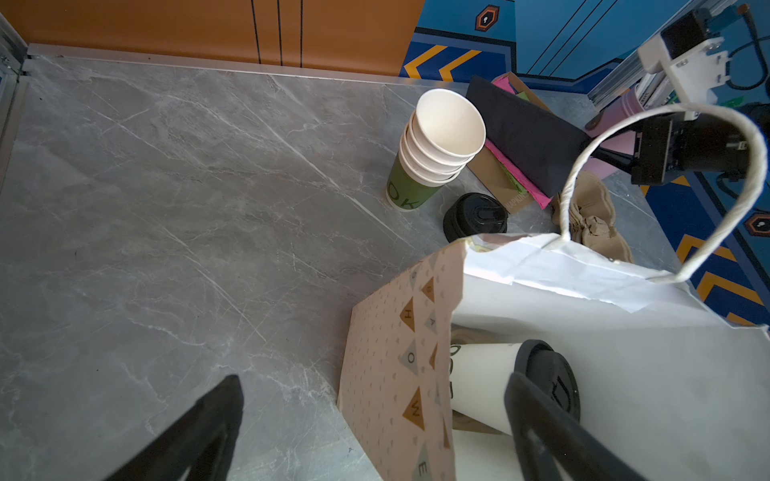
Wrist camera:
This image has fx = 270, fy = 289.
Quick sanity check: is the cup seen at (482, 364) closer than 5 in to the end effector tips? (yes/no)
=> no
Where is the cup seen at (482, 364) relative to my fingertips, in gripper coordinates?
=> 4.3 in right, then 5.5 in down, then 4.8 in forward
